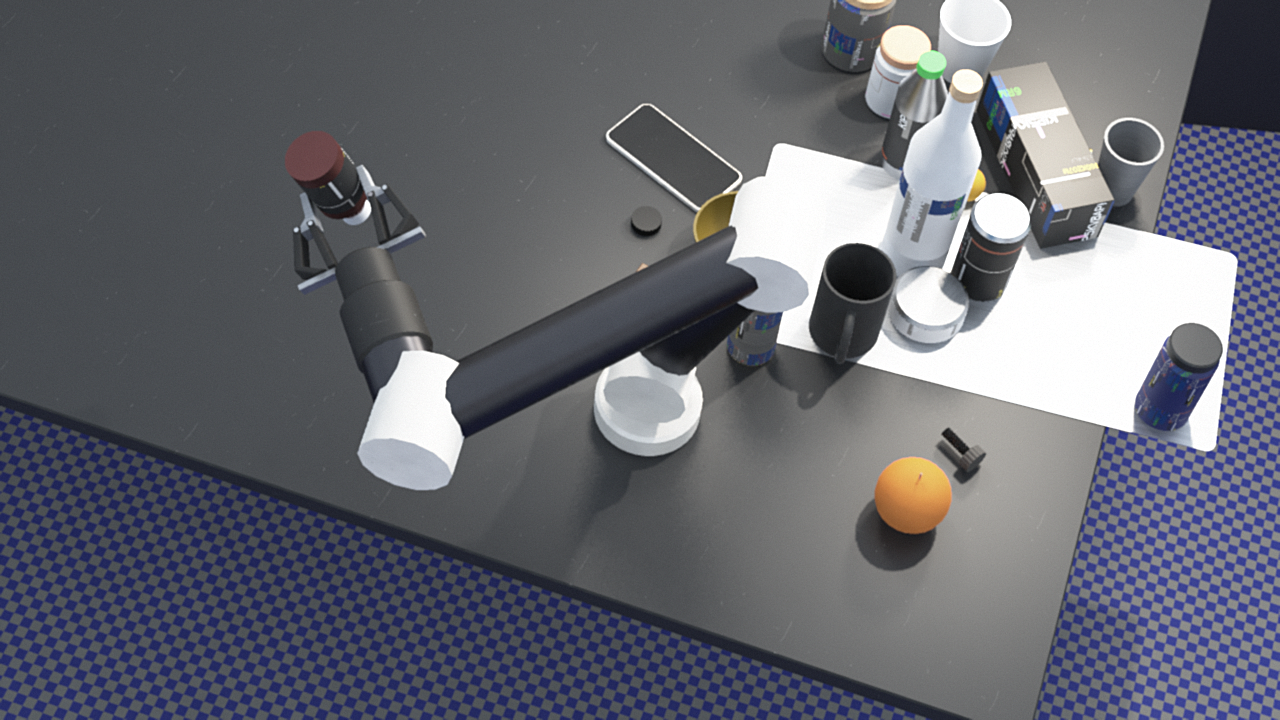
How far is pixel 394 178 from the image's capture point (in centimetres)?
236.5

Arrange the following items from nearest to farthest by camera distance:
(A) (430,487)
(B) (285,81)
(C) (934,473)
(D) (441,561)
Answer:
1. (A) (430,487)
2. (C) (934,473)
3. (B) (285,81)
4. (D) (441,561)

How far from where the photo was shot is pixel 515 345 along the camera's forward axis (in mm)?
1865

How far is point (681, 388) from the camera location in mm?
2099

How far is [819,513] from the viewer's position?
2.173 meters

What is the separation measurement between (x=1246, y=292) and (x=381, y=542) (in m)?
1.365

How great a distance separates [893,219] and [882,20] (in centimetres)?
27.6

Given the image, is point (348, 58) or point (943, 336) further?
point (348, 58)

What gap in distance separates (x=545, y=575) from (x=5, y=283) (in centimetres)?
67.6

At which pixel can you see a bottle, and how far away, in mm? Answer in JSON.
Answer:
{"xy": [327, 177], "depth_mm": 1947}

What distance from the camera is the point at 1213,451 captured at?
3019 millimetres

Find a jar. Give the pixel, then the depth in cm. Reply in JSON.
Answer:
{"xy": [1179, 376], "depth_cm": 216.4}

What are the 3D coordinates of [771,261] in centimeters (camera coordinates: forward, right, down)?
(187.5, 11.8, -8.9)

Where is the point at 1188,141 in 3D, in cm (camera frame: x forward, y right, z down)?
(332.8, 87.5, -34.9)

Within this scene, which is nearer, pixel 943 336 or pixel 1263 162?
pixel 943 336

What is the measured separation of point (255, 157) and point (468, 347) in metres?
0.351

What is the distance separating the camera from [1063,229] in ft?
7.721

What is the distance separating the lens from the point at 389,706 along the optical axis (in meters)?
2.718

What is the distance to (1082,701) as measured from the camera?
279.3 cm
